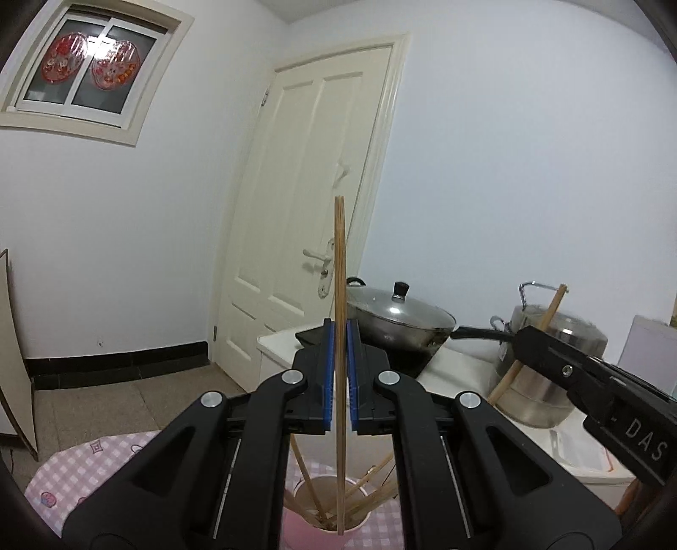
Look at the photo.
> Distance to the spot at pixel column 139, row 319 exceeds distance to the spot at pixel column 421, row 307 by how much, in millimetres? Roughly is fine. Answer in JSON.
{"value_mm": 491}
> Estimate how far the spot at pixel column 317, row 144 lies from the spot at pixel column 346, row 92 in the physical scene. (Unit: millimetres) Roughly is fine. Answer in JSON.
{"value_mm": 300}
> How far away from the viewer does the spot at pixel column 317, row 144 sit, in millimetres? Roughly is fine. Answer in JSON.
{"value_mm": 1131}
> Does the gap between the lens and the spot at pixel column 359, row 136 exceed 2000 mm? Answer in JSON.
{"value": false}
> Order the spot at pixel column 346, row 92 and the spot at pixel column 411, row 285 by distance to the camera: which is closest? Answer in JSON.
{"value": "spot at pixel column 411, row 285"}
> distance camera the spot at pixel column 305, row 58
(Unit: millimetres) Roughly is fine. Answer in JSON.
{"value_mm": 1196}
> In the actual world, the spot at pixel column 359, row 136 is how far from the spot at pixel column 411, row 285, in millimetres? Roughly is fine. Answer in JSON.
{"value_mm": 635}
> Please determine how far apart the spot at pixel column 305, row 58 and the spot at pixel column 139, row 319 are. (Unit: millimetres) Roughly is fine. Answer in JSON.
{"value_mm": 1806}
